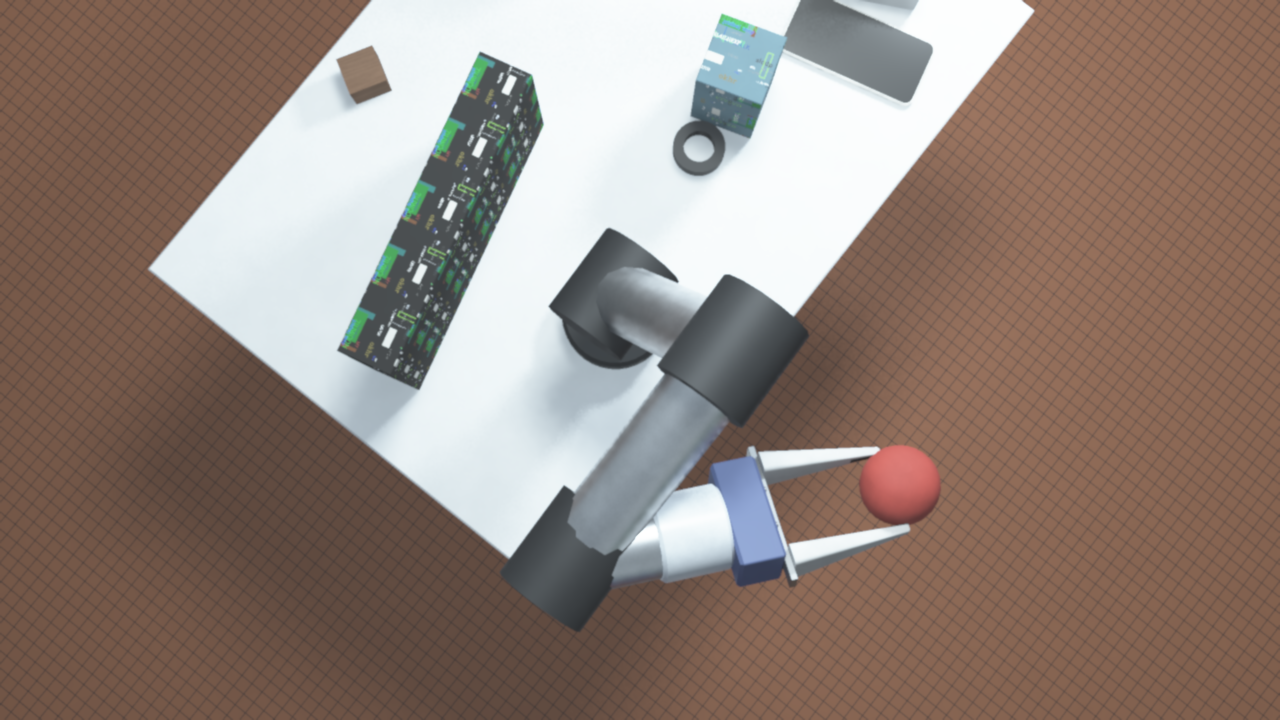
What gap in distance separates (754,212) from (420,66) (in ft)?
1.248

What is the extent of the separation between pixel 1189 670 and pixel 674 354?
53.87 inches

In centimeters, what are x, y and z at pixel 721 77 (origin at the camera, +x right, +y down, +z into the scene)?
(7.8, -26.9, 143.6)

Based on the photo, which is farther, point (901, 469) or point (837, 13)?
point (837, 13)

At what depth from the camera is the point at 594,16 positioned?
1580 millimetres

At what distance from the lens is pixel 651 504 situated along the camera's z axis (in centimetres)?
120.7

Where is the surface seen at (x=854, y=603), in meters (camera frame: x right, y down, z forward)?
(0.313, 0.356, 2.204)

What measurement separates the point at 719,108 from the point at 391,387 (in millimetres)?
436

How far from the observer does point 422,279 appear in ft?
4.477

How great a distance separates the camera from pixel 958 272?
225.0 cm

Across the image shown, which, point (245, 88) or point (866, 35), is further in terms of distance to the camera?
point (245, 88)

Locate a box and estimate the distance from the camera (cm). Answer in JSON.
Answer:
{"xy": [446, 223], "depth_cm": 136.9}

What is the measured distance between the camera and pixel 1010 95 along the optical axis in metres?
2.276

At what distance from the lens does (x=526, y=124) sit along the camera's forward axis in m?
1.467

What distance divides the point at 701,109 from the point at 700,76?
9.4cm

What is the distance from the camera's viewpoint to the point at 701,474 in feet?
7.285

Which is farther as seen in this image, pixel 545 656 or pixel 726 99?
pixel 545 656

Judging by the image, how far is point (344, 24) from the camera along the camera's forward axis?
2282 mm
